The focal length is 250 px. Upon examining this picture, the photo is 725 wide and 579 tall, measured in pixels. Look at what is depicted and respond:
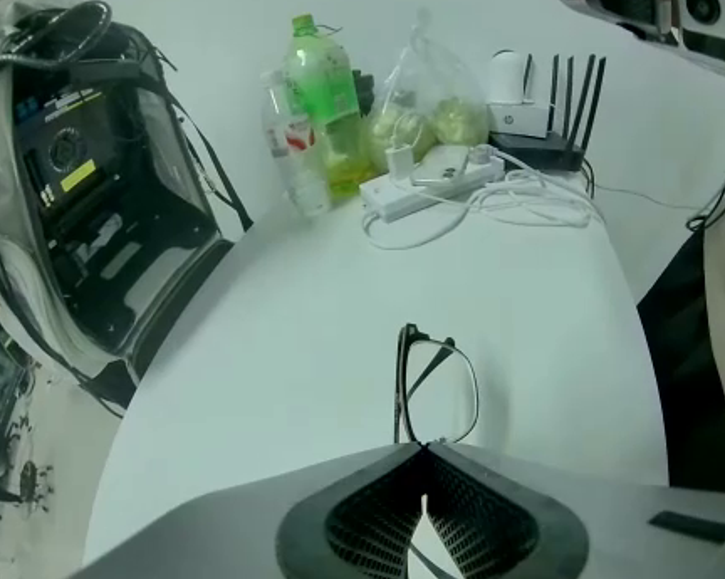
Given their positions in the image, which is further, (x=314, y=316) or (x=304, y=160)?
(x=304, y=160)

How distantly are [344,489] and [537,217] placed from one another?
398 mm

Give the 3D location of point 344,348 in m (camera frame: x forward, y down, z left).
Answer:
(0.252, 0.058, 0.019)

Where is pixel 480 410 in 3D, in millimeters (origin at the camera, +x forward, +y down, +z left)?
(174, 97, -92)

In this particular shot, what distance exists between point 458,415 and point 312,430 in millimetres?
127

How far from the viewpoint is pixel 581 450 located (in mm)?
124

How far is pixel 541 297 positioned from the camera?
0.736 ft

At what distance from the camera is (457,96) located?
0.394m

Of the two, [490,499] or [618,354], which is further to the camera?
[618,354]

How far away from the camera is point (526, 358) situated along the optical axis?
189 mm

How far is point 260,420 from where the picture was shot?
22.5 cm

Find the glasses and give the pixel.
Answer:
(442,393)

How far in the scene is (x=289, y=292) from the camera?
330 mm

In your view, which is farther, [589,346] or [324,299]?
[324,299]

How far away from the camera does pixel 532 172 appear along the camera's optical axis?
15.15 inches

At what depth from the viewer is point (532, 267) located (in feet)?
0.831

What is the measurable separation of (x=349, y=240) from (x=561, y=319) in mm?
288

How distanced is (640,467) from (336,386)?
10.83 inches
